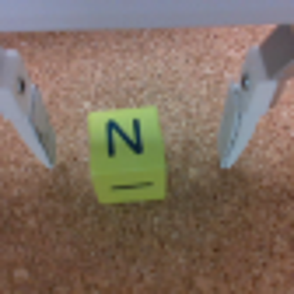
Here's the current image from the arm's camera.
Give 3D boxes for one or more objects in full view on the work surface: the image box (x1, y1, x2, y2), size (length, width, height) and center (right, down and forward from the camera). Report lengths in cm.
yellow-green cube: [88, 105, 168, 203]; [6.3, 3.6, 3.4]; [-1.1, -0.6, 19.2] cm

